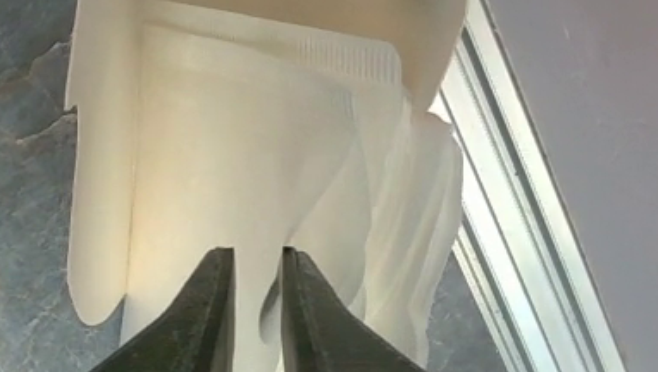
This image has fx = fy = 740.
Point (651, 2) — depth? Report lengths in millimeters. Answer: The z-distance from the camera to point (651, 2) is 208 mm.
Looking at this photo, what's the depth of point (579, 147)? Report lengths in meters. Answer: The depth of point (579, 147) is 0.278 m.
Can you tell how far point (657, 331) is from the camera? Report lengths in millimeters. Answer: Measured from the camera, point (657, 331) is 305 mm away.
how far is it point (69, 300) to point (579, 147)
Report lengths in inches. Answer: The direct distance between point (69, 300) and point (579, 147) works out to 7.4 in.
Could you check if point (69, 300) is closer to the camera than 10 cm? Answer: no
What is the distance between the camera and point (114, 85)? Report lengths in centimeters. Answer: The distance from the camera to point (114, 85) is 21.5 cm.
